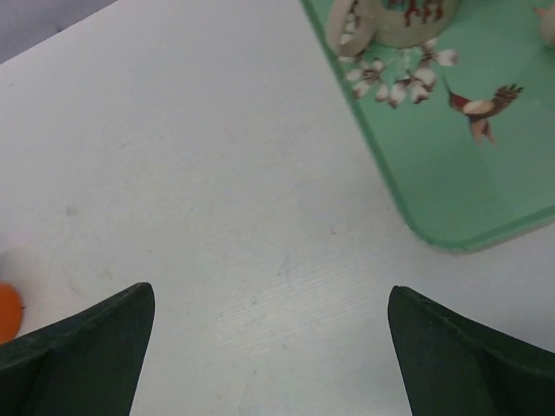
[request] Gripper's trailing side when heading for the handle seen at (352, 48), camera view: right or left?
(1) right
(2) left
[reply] 2
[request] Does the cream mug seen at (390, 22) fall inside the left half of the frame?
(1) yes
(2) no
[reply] 2
